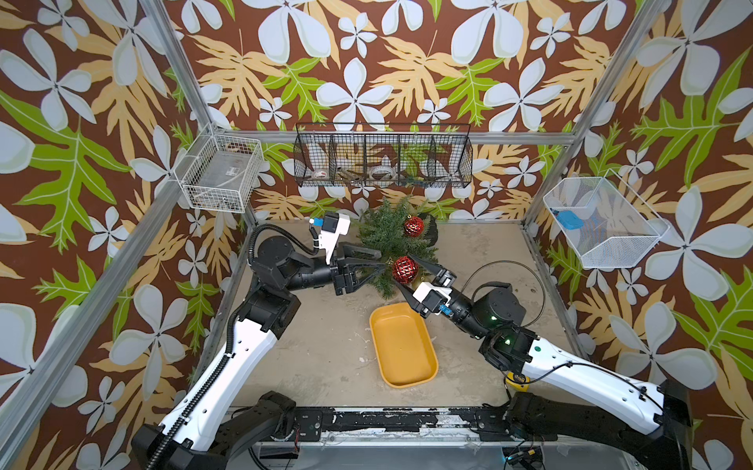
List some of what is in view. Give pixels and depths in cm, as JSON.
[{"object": "red faceted ball ornament", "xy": [413, 226], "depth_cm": 72.5}, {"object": "yellow plastic tray", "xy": [395, 328], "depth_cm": 91.6}, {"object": "black tree pot", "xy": [432, 232], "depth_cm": 111.5}, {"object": "white tape roll", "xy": [380, 171], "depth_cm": 100.7}]
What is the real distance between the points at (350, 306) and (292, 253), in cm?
53.9
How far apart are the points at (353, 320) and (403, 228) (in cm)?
38.5
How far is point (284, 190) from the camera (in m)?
1.145
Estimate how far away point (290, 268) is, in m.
0.484
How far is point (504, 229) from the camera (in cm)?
122.0
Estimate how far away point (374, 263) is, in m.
0.531
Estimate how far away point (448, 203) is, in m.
1.207
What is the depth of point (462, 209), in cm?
123.1
